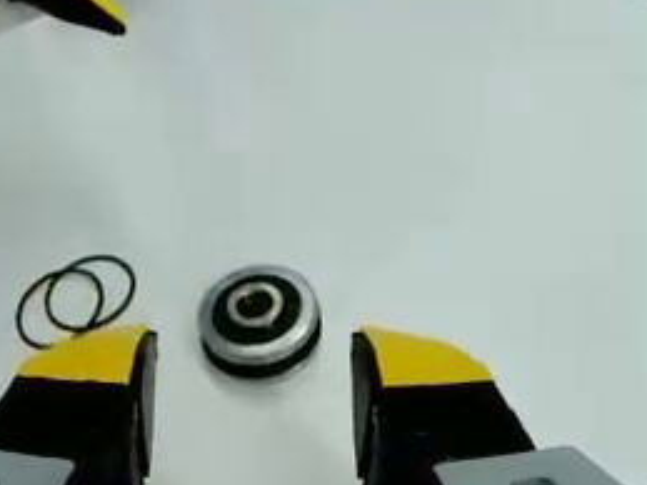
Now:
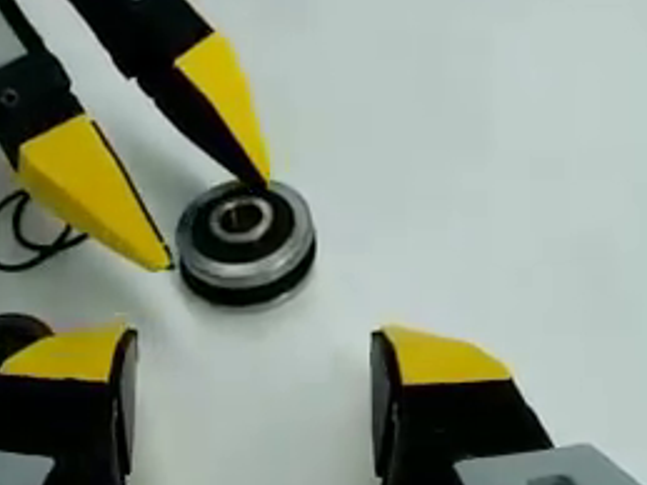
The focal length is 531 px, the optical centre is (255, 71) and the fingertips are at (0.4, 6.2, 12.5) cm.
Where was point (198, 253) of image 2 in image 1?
[218, 335]
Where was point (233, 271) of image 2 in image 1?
[249, 351]
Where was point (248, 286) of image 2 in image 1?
[262, 363]
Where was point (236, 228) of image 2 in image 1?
[250, 313]
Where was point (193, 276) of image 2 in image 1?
[214, 353]
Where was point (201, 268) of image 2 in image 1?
[220, 348]
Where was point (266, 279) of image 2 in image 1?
[278, 357]
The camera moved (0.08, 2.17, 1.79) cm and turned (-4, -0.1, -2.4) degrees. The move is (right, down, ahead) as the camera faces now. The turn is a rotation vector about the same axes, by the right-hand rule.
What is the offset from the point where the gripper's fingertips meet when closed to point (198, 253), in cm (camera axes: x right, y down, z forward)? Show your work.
Match in image 1: (218, 335)
Lens distortion: too large to triangulate
Depth by eye ≈ 14.9 cm
Right of the camera ≈ -1.7 cm
Down from the camera ≈ 5.4 cm
Offset = (right, down, depth) - fingertips = (-1.7, 5.4, 14.9) - (0.4, 6.2, 12.5) = (-2.1, -0.8, 2.4) cm
If I closed now, would that point be between the fingertips? no
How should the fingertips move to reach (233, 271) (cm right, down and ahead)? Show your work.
Match in image 1: (249, 351)
Lens distortion: too large to triangulate
Depth by eye ≈ 14.1 cm
Right of the camera ≈ -0.6 cm
Down from the camera ≈ 5.6 cm
Offset = (right, down, depth) - fingertips = (-0.6, 5.6, 14.1) - (0.4, 6.2, 12.5) = (-1.0, -0.6, 1.6) cm
If I closed now, would that point be between the fingertips? no
